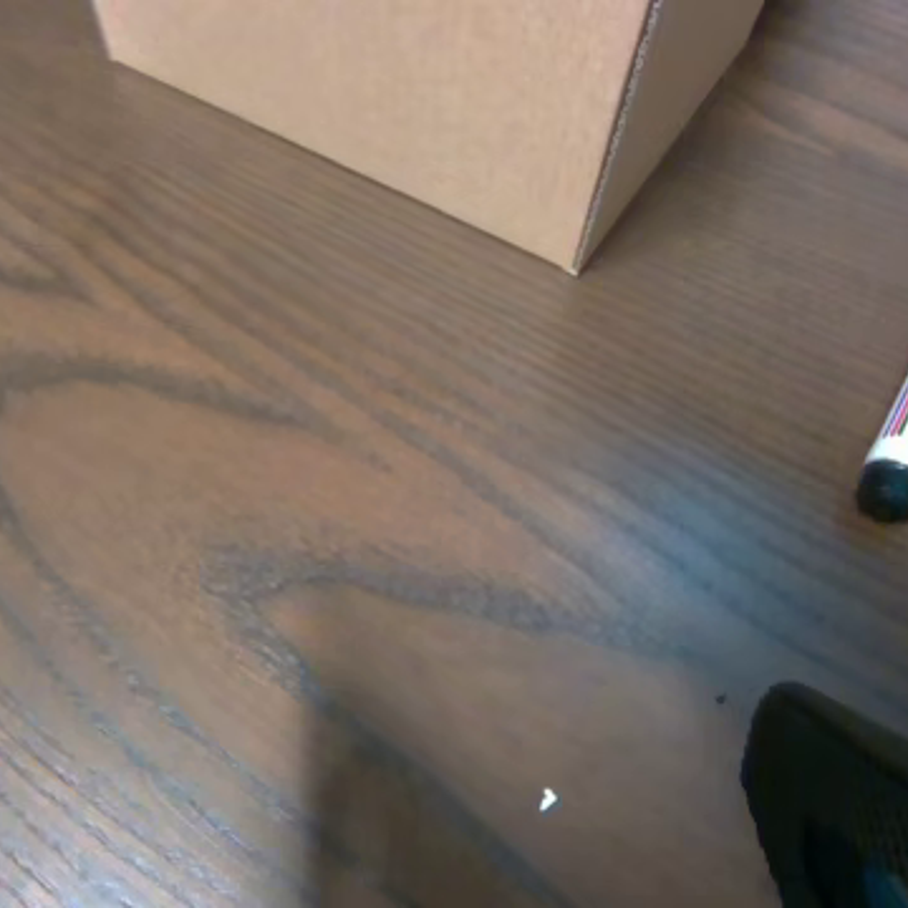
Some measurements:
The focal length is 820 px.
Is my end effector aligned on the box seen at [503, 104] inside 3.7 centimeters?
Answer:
No
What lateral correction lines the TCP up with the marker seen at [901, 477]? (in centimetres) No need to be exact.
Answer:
Approximately 13 centimeters right.
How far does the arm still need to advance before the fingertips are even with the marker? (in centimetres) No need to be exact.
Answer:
Approx. 10 centimeters.
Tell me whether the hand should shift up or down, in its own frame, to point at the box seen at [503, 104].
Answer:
The gripper should go up.
